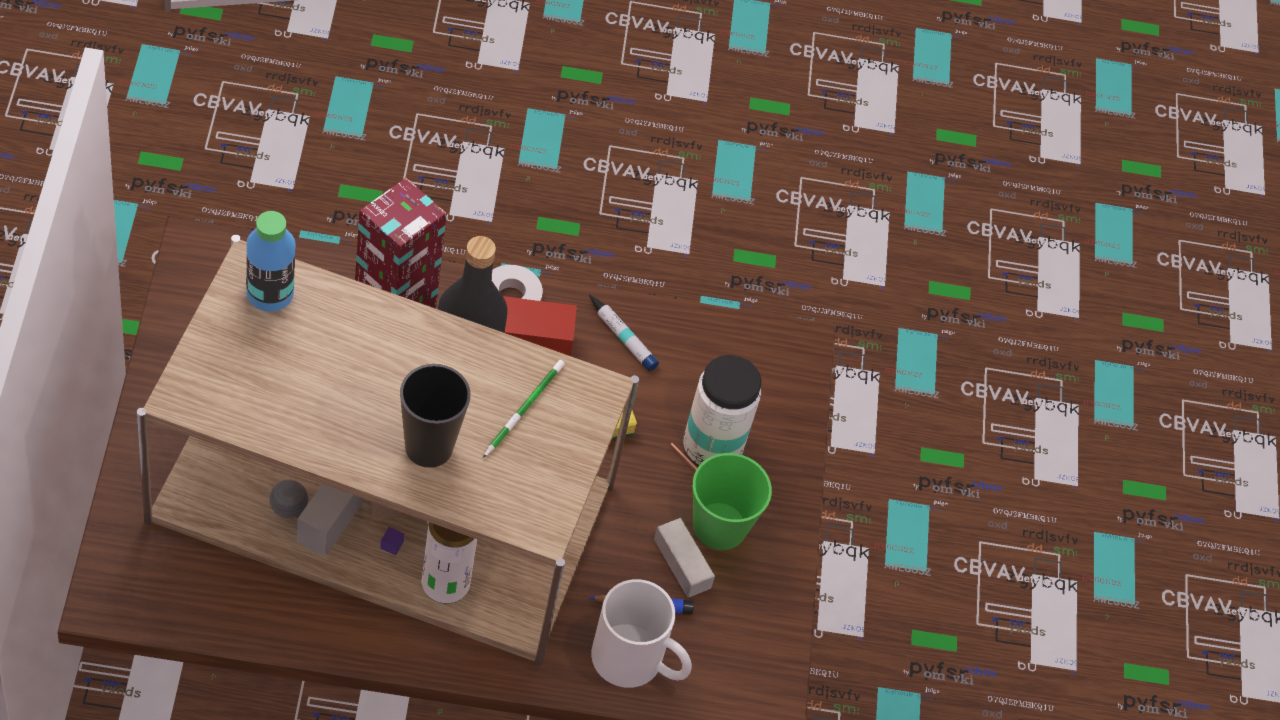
Between pixel (x=292, y=222) and the jar located at (x=722, y=408), the one more in the foreground is the jar located at (x=722, y=408).
From the lens, the ball located at (x=288, y=499) is about 2.74 metres away.
The distance from the camera to pixel (x=540, y=593) is 2.76 metres.
